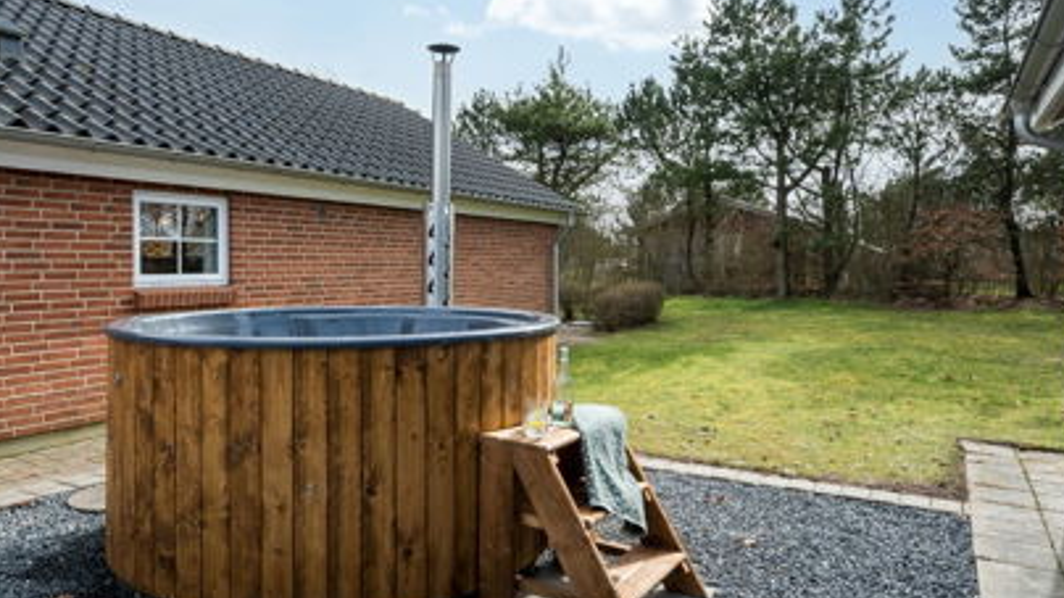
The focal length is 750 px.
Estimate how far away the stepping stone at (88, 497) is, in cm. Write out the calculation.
Edge pixels: (66, 499), (105, 499)
True size ≈ 24.0 cm
Apparent size = 105 - 66 = 39 px
Distance = focal length * true size / apparent size = 750 * 24.0 / 39 = 461.5 cm
